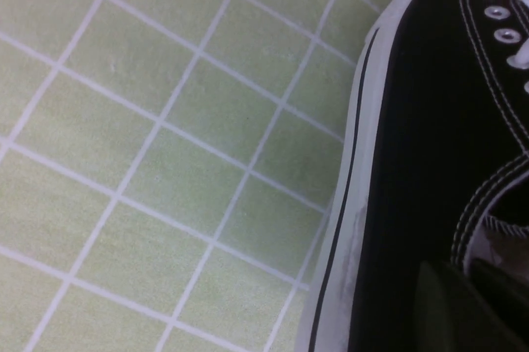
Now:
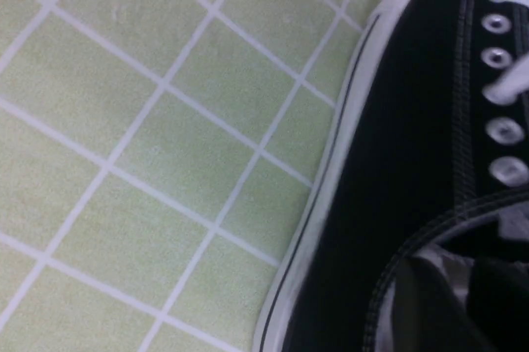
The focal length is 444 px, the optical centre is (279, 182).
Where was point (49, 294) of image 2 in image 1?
[76, 308]
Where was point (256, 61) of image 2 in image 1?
[240, 92]
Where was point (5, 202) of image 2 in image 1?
[34, 233]
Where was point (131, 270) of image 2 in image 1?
[143, 284]
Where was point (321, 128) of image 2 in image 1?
[305, 145]
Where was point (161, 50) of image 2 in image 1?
[155, 92]
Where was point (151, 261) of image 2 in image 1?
[160, 275]
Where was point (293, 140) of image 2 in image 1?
[279, 159]
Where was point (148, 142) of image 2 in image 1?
[150, 173]
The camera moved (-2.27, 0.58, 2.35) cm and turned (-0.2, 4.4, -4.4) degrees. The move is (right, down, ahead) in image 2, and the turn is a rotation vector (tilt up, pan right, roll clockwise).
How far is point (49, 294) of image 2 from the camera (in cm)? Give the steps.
Match in image 1: (76, 308)
Lens distortion: small
Corrected for the turn = (76, 308) rotated by (0.2, -4.4, 4.4) degrees = (24, 293)
Parallax in x = 24 - 49 = -25 px
Pixels from centre = 24 - 279 = -255 px
Depth = (focal length * move right - pixels from centre * move ahead) / parallax = (444 * (-2.27) - (-255) * 2.35) / (-25) = (-1007.88 - (-599.25)) / (-25) = -408.63 / (-25) = 16.3 cm
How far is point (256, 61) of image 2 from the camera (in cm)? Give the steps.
Match in image 1: (240, 92)
Lens distortion: small
Corrected for the turn = (240, 92) rotated by (0.2, -4.4, 4.4) degrees = (213, 85)
Parallax in x = 213 - 256 = -43 px
Pixels from centre = 213 - 279 = -66 px
Depth = (focal length * move right - pixels from centre * move ahead) / parallax = (444 * (-2.27) - (-66) * 2.35) / (-43) = (-1007.88 - (-155.1)) / (-43) = -852.78 / (-43) = 19.8 cm
